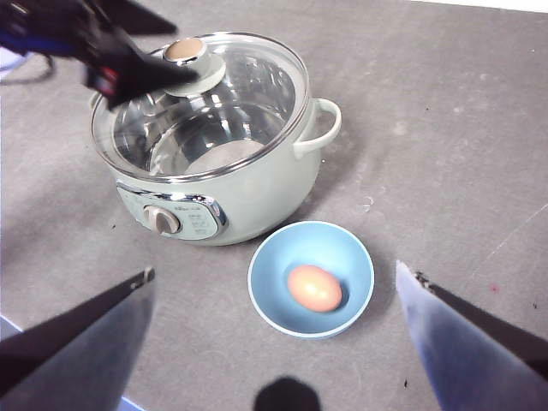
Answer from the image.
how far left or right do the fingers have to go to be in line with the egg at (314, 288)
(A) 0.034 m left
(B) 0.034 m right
B

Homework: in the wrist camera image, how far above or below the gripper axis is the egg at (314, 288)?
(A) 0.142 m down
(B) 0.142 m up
A

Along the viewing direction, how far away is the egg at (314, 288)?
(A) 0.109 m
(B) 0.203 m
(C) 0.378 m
C

